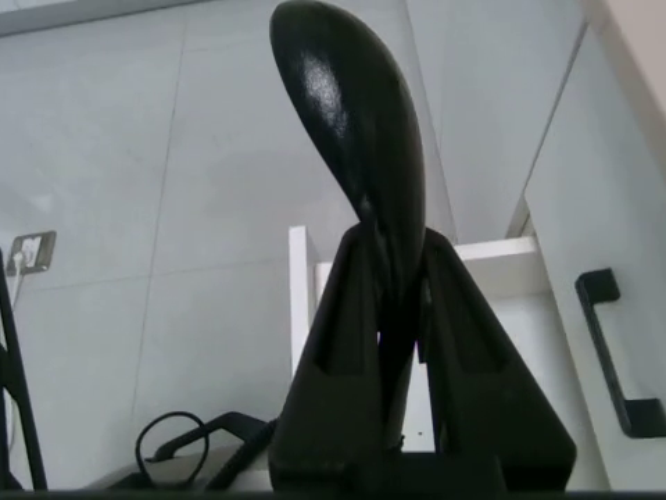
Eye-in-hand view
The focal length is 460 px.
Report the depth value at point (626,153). 22.8 cm
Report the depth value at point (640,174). 21.9 cm
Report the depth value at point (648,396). 23.9 cm
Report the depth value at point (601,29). 20.9 cm
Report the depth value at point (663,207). 20.2 cm
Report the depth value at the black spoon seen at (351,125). 9.8 cm
